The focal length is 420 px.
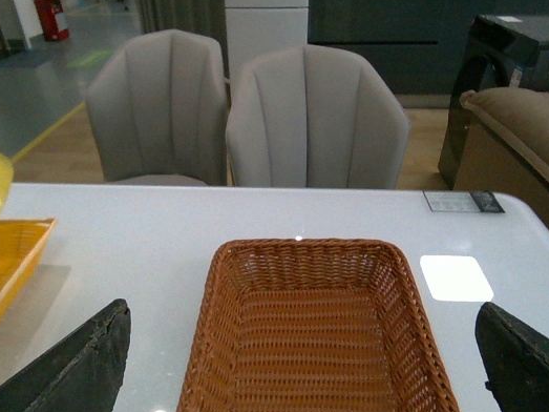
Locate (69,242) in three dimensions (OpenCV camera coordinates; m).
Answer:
(-0.336, 0.059, 0.676)

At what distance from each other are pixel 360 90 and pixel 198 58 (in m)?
0.526

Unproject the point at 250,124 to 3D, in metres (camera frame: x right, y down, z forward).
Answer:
(-0.061, -0.203, 1.052)

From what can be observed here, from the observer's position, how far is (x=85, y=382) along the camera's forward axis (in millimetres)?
77

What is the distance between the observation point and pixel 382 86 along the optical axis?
3.384 feet

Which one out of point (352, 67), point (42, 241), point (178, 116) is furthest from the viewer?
point (178, 116)

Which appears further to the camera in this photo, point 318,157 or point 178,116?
point 178,116

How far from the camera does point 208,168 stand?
1.365m

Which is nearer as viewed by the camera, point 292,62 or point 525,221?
point 525,221

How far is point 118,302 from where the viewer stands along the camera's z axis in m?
0.098

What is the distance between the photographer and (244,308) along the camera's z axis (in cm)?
53.5

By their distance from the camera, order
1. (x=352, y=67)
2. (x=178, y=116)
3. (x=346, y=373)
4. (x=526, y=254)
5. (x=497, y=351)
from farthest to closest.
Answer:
(x=178, y=116)
(x=352, y=67)
(x=526, y=254)
(x=346, y=373)
(x=497, y=351)

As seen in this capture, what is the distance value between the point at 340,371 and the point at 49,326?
37.1 centimetres

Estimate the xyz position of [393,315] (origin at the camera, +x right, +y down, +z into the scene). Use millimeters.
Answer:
(139, 129, 487)

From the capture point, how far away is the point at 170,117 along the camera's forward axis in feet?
4.598

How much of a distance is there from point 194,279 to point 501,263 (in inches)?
18.58

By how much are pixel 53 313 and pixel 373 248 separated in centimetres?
43.4

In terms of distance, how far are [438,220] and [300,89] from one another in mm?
506

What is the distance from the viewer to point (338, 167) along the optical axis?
1123mm

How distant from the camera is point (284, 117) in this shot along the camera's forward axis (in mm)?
1085

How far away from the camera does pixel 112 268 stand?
0.625m

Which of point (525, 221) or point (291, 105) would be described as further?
point (291, 105)

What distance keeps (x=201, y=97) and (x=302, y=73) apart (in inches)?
15.16
